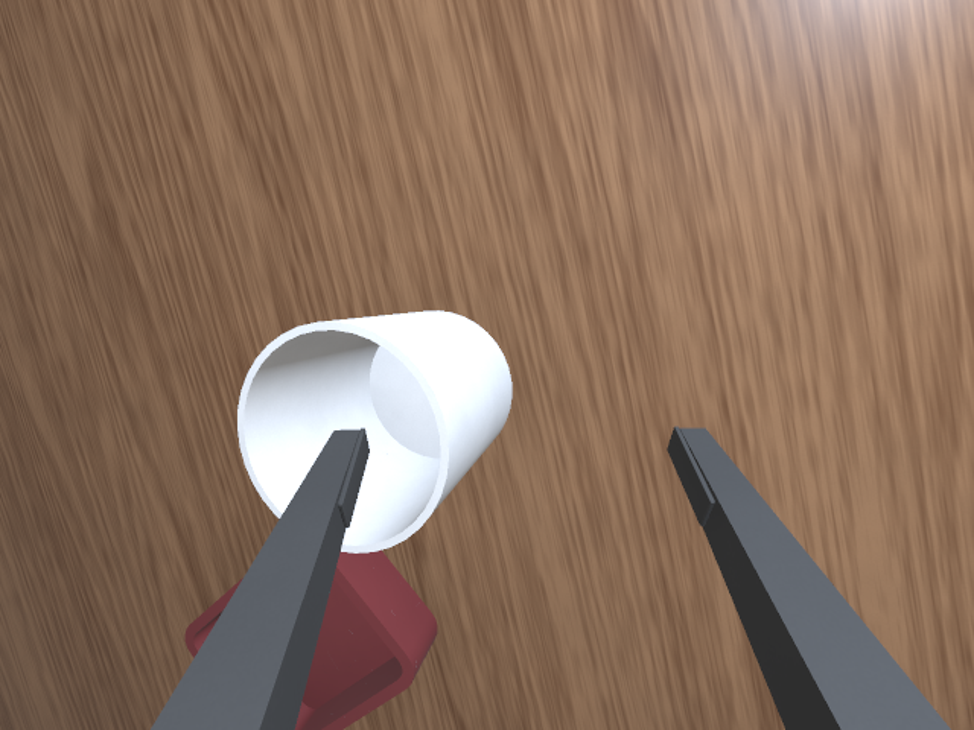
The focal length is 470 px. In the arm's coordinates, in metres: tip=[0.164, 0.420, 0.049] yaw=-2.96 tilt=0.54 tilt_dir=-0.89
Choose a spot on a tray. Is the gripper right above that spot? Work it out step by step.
Tray: pixel (352, 644)
Where the gripper would land: (561, 374)
Error right in the image ≈ -0.130 m
Error up in the image ≈ -0.183 m
Image right, in the arm's axes = (cos(yaw), sin(yaw)) = (cos(-2.96), sin(-2.96)) = (-0.984, -0.181)
Image up, in the arm's axes = (-sin(yaw), cos(yaw)) = (0.181, -0.984)
Move = error right × image right + error up × image up = -0.130 × (-0.984, -0.181) + (-0.183) × (0.181, -0.984) = (0.095, 0.204) m
Target = tip + move = (0.164, 0.420) + (0.095, 0.204) = (0.259, 0.624) m
Distance to move = √(0.095² + 0.204²) = 0.225 m
Lined up (within 0.02 m)? 0.225 ≥ 0.02, so no
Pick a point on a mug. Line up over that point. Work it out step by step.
Mug: pixel (381, 400)
Where the gripper would land: (561, 374)
Error right in the image ≈ -0.103 m
Error up in the image ≈ -0.020 m
Image right, in the arm's axes = (cos(yaw), sin(yaw)) = (cos(-2.96), sin(-2.96)) = (-0.984, -0.181)
Image up, in the arm's axes = (-sin(yaw), cos(yaw)) = (0.181, -0.984)
Move = error right × image right + error up × image up = -0.103 × (-0.984, -0.181) + (-0.020) × (0.181, -0.984) = (0.098, 0.038) m
Target = tip + move = (0.164, 0.420) + (0.098, 0.038) = (0.262, 0.458) m
Distance to move = √(0.098² + 0.038²) = 0.105 m
Already lined up (within 0.02 m)? 0.105 ≥ 0.02, so no
